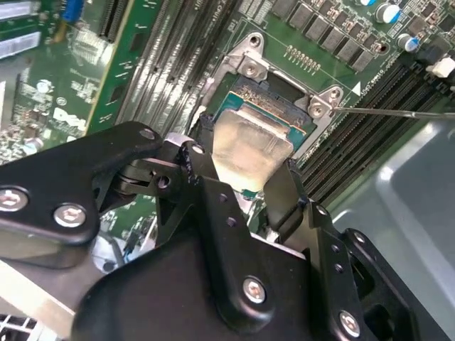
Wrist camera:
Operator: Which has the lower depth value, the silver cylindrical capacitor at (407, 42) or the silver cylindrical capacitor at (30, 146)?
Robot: the silver cylindrical capacitor at (407, 42)
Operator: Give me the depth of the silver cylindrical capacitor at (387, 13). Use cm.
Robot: 13.3 cm
